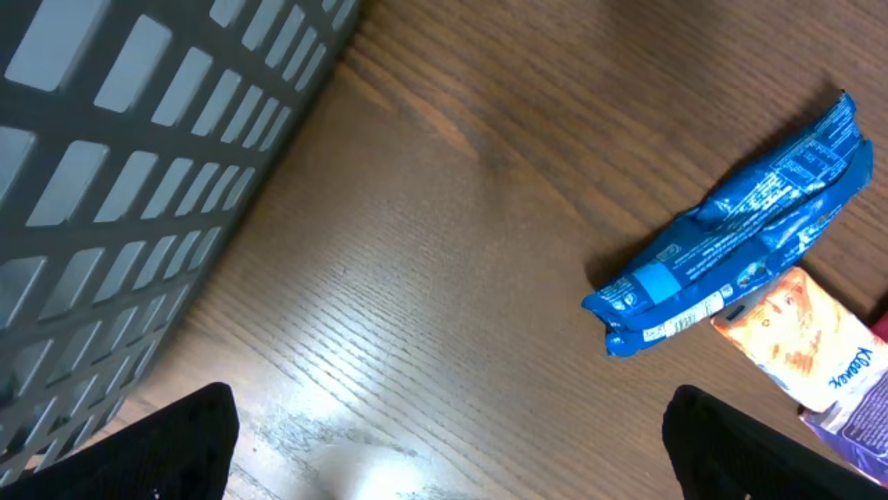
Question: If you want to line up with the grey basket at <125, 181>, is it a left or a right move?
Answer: My answer: left.

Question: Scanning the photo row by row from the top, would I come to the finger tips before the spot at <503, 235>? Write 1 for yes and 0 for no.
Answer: 0.

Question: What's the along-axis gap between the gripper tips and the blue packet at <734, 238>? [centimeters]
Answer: 16 centimeters more.

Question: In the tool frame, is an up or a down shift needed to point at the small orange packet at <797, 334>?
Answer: It's down.

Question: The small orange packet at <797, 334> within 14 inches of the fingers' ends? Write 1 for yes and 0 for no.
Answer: 1

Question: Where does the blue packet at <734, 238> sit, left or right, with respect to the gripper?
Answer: Right, that's it.

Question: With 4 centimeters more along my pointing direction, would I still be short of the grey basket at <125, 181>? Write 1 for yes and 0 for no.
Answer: 1

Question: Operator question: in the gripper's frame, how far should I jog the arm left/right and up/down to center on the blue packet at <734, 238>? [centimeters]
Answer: The gripper should go 16 centimeters to the right and 3 centimeters down.

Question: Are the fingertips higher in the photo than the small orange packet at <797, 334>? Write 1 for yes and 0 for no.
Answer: 0.

